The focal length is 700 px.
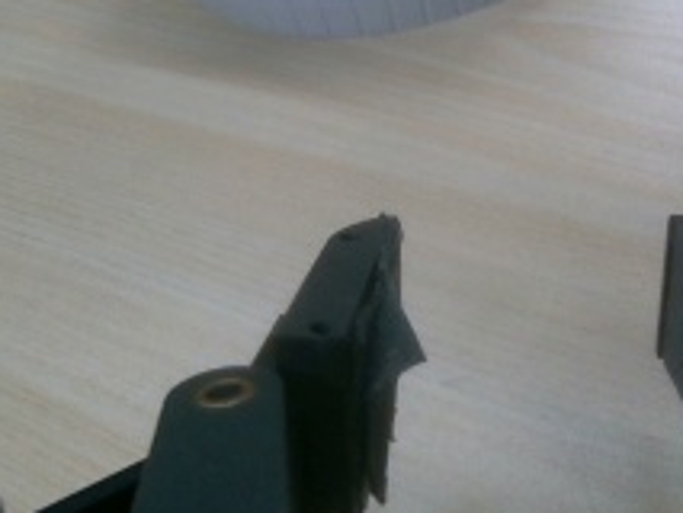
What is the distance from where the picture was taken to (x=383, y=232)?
0.098 metres

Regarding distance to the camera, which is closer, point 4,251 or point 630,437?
point 630,437

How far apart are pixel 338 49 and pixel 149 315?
99 millimetres

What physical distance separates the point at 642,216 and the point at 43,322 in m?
0.149

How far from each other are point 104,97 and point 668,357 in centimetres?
19.6

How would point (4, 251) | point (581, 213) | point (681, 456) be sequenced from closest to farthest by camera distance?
point (681, 456)
point (581, 213)
point (4, 251)

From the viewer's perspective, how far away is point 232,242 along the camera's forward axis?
18.6 centimetres

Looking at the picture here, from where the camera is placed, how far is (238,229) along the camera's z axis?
0.187m

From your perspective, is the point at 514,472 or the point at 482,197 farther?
the point at 482,197

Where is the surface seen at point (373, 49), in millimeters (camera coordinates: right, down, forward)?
(10, -64, 215)

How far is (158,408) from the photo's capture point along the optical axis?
164mm

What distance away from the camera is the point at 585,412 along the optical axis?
0.136 meters

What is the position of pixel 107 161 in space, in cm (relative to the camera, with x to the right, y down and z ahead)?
(-6.7, -2.8, 21.7)

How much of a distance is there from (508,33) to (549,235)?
7.7 cm

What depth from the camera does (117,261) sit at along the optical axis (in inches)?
7.61

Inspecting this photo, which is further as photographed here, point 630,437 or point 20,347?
point 20,347

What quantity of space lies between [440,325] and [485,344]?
11 mm

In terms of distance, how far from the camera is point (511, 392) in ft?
0.466

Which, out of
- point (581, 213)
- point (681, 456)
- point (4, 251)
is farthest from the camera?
point (4, 251)

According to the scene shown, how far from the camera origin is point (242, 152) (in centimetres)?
20.4

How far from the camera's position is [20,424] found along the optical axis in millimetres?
173

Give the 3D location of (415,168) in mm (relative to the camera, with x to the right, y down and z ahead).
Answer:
(20, -23, 181)

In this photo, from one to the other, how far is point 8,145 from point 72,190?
0.123 ft
